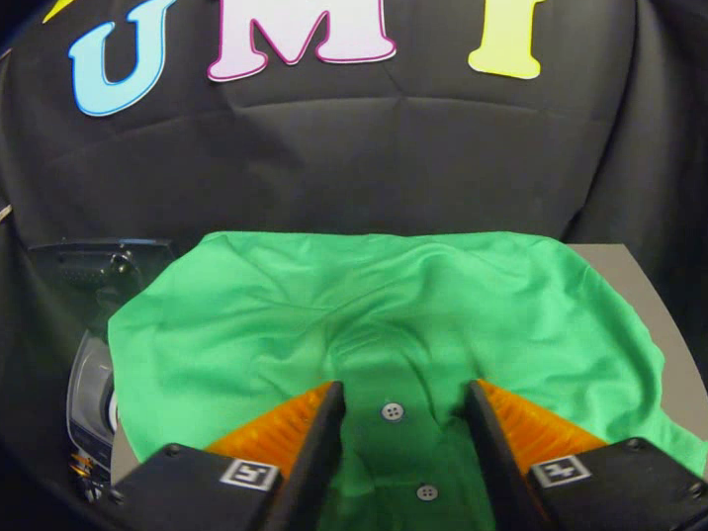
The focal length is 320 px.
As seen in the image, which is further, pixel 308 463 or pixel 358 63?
pixel 358 63

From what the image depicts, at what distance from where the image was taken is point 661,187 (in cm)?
43.6

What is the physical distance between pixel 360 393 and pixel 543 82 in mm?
693

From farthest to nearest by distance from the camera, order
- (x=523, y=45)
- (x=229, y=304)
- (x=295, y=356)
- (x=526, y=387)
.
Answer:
(x=523, y=45)
(x=229, y=304)
(x=295, y=356)
(x=526, y=387)

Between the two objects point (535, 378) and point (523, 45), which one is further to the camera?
point (523, 45)

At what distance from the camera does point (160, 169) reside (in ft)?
1.962

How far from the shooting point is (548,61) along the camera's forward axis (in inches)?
16.94

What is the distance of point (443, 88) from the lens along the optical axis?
0.511 m

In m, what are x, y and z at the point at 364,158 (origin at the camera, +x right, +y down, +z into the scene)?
(0.015, -0.245, 0.618)

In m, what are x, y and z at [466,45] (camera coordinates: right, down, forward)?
(0.186, -0.471, 0.441)

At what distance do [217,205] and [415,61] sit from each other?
0.532 m

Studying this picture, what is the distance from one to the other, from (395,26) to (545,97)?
34.5 cm

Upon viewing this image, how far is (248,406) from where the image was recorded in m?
0.130

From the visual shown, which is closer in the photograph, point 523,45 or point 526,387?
point 526,387

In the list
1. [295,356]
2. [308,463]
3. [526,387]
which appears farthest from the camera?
[295,356]

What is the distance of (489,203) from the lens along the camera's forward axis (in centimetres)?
68.8

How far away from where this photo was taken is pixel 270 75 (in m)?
0.485

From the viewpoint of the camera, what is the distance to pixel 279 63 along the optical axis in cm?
47.0

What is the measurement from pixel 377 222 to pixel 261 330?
58.9cm

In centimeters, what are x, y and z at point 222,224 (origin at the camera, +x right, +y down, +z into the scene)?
(-30.9, -10.5, 71.0)

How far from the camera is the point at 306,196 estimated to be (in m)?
0.672

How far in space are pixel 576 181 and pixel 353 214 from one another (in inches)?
21.67

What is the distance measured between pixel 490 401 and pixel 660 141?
731 millimetres
